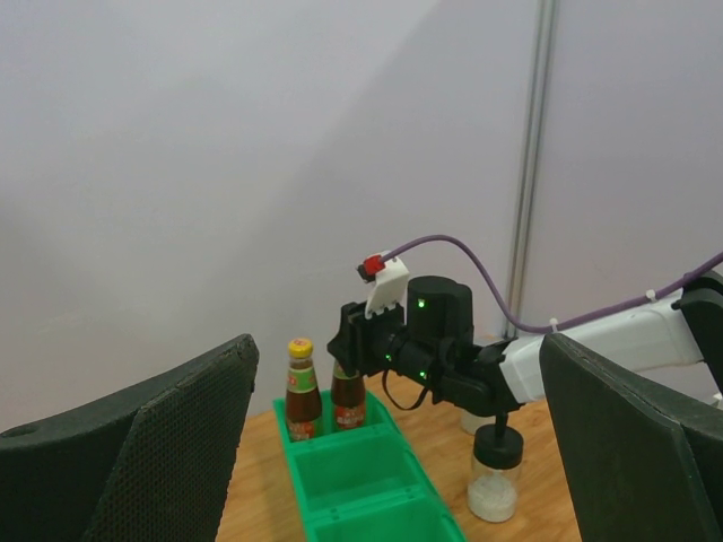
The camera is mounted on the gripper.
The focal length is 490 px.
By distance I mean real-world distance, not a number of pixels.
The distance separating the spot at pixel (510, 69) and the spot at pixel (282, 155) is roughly 19 inches.
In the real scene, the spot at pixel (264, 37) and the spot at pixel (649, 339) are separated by 24 inches, point to point.
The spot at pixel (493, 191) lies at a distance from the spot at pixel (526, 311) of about 12 inches.
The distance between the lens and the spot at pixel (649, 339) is 15 inches.
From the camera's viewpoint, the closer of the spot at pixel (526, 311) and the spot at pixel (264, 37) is the spot at pixel (264, 37).
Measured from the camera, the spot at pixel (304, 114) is 29 inches away.
